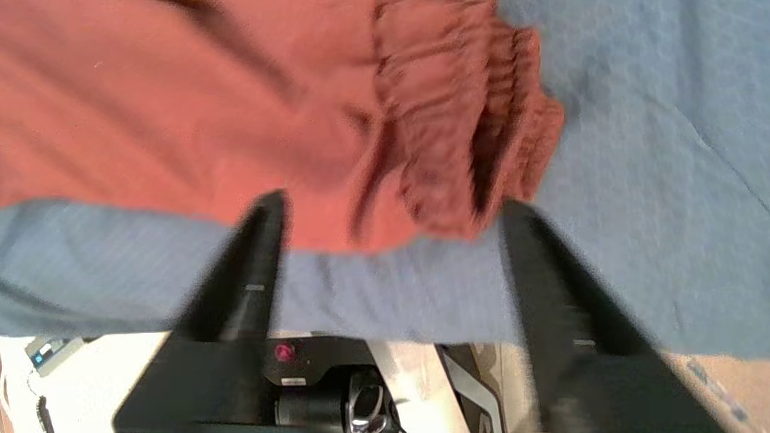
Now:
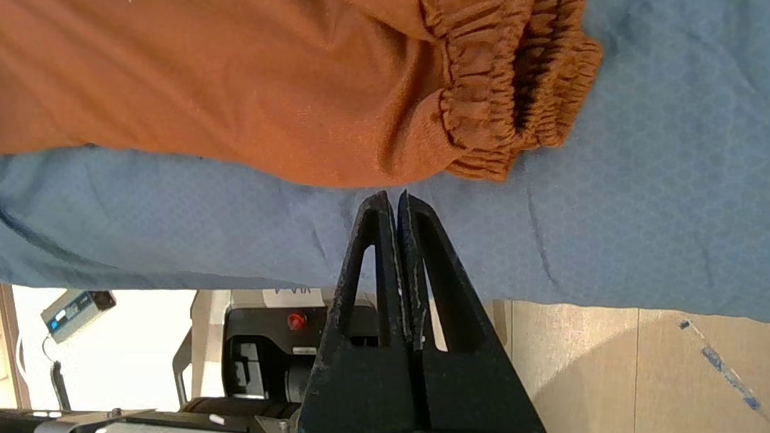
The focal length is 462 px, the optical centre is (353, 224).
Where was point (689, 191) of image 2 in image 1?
[655, 244]
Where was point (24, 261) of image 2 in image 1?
[1, 313]
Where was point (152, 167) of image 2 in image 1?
[128, 221]
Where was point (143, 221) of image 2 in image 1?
[121, 273]
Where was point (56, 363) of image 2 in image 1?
[42, 398]
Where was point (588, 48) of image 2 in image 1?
[549, 110]
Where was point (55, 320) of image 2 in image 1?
[39, 354]
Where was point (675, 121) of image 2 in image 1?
[638, 177]
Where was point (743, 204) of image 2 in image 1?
[708, 256]
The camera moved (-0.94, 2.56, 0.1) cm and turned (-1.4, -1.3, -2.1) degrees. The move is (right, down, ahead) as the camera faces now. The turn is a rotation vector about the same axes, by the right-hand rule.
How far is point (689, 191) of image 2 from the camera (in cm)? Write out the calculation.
Match in image 1: (655, 244)
Lens distortion: small
Corrected for the turn = (655, 244) rotated by (1.4, 1.3, 2.1) degrees = (669, 244)
Disparity in y = 244 - 191 = 53 px
Pixels from centre = 244 - 224 = 20 px
Depth = (focal length * move down - pixels from centre * move ahead) / disparity = (462 * 2.56 - 20 * 0.1) / 53 = (1182.72 - 2) / 53 = 1180.72 / 53 = 22.3 cm
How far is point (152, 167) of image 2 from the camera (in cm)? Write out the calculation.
Match in image 1: (128, 221)
Lens distortion: small
Corrected for the turn = (128, 221) rotated by (1.4, 1.3, 2.1) degrees = (141, 202)
Disparity in y = 202 - 167 = 35 px
Pixels from centre = 202 - 224 = -22 px
Depth = (focal length * move down - pixels from centre * move ahead) / disparity = (462 * 2.56 - (-22) * 0.1) / 35 = (1182.72 - (-2.2)) / 35 = 1184.92 / 35 = 33.9 cm
